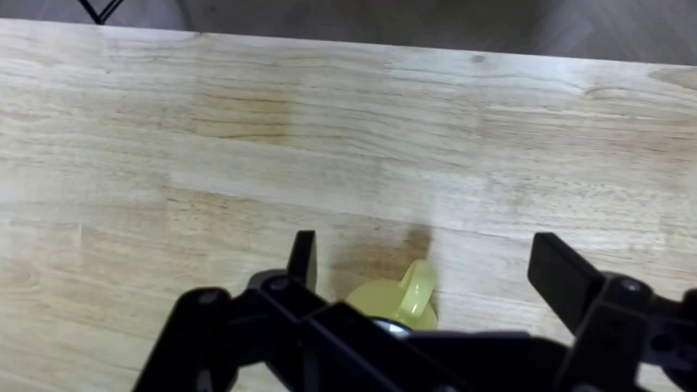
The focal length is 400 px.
The surface at (56, 112) to the mug at pixel (378, 298), how far? Reply in plain English.
They're about 356 mm apart.
Of the surface at (150, 255) and the mug at pixel (378, 298), which has the smaller depth? Reply in plain English.
The mug at pixel (378, 298) is closest.
Work out how far the surface at (497, 48) is from the camera's viewpoint. Reply in plain English.
That's 965 mm.
Tell me how far into the scene the surface at (537, 118) sits, measured from the camera. Reply in plain English.
It's roughly 301 mm from the lens.
What's the range from the camera to the surface at (145, 80)? Reply in plain English.
About 362 mm.
what is distance of the surface at (315, 18) to the camera
Reply in plain English.
1050 mm from the camera.
For the log: distance between the surface at (315, 18) and the surface at (150, 255)? Reply in plain English.
About 851 mm apart.
